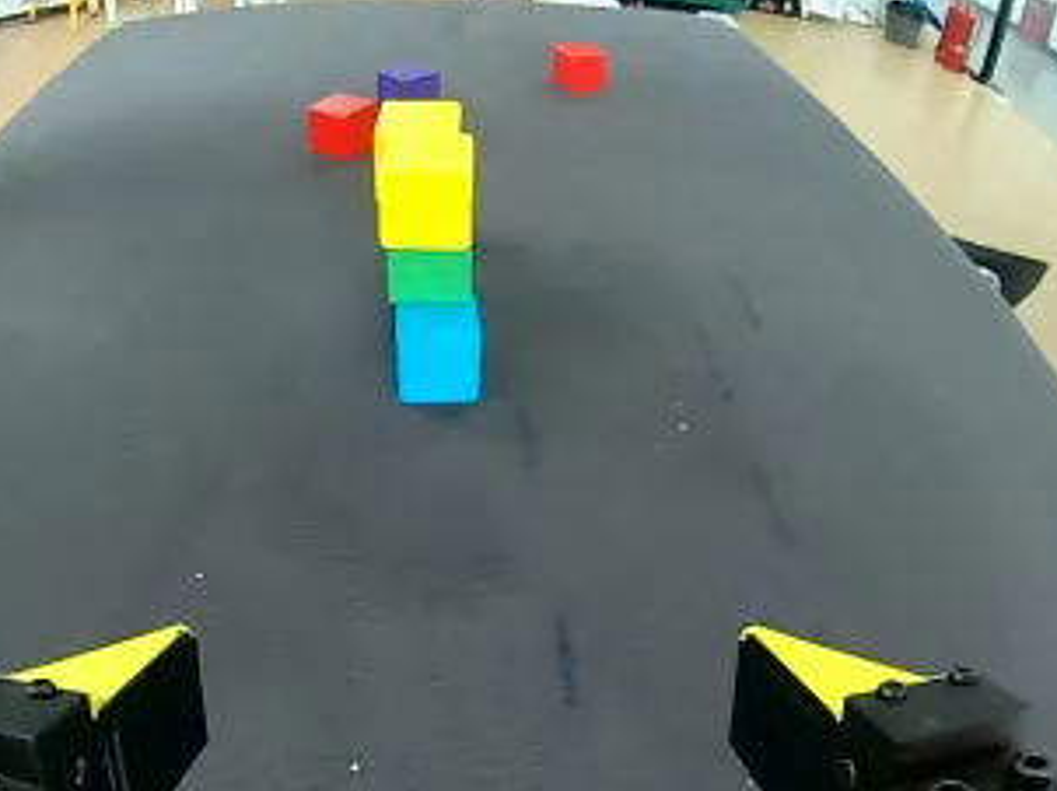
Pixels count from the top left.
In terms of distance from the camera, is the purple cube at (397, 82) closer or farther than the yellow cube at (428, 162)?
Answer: farther
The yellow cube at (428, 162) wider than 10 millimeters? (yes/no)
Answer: yes
